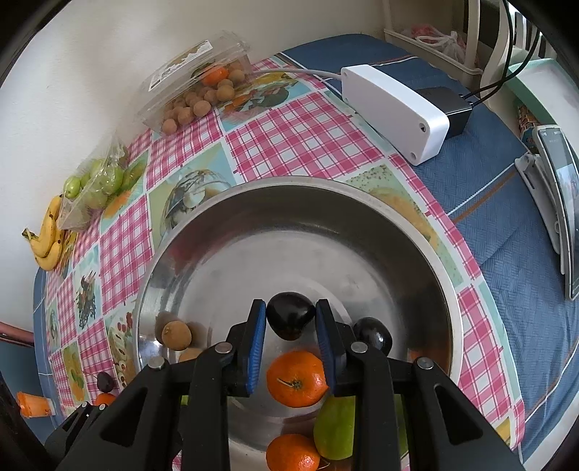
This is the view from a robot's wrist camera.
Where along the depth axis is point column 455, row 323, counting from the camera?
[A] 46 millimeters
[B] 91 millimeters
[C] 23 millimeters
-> B
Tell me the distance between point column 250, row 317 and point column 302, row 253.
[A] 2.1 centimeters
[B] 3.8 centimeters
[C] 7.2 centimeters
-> C
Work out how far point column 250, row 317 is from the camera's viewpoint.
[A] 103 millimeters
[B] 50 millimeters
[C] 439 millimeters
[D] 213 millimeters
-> A
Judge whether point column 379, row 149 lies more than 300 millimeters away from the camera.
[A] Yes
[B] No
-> B
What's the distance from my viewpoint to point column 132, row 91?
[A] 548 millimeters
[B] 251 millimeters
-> B
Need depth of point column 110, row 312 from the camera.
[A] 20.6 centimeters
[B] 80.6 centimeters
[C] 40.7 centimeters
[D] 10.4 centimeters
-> A
